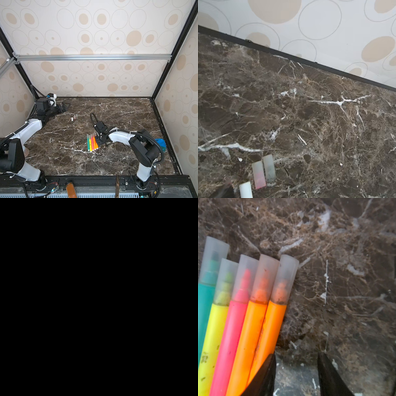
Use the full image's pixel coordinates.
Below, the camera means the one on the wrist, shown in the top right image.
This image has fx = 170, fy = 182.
(1) How far away from the viewer does the white cap near (246, 195) sit in centimeters? Digits only.
Solution: 24.8
(2) What is the direct line distance between the pink-tinted cap near (259, 176) and the white cap near (246, 195) in centimeters? Digits only.
Solution: 2.9
(3) distance camera the pink-tinted cap near (259, 176)
Answer in centimeters. Digits only.
Solution: 26.8
(4) distance the spot at pixel (245, 132) and the spot at pixel (222, 53)
Answer in centimeters. Digits only.
Solution: 15.2
(5) How far away does the spot at pixel (381, 61) sit from the point where this was shot in centimeters? Digits only.
Solution: 54.8
